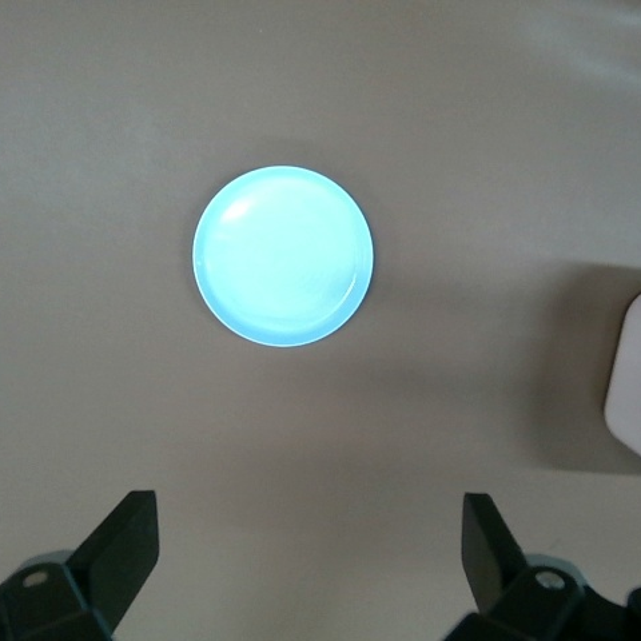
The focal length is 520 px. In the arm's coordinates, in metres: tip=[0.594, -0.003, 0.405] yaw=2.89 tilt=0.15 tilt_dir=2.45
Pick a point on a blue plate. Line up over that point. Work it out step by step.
Blue plate: at (282, 247)
Where the gripper would land: (282, 329)
Gap right in the image: about 0.003 m
Gap up in the image: about 0.088 m
Image right, in the arm's axes = (cos(yaw), sin(yaw)) = (cos(2.89), sin(2.89)) = (-0.969, 0.249)
Image up, in the arm's axes = (-sin(yaw), cos(yaw)) = (-0.249, -0.969)
Move = gap right * image right + gap up * image up = 0.003 * (-0.969, 0.249) + 0.088 * (-0.249, -0.969) = (-0.025, -0.085) m
Target = tip + move = (0.594, -0.003) + (-0.025, -0.085) = (0.569, -0.088) m
Length of the move = sqrt((-0.025)^2 + (-0.085)^2) = 0.089 m
Lined up before moving (within 0.02 m)? 0.089 >= 0.02, so no
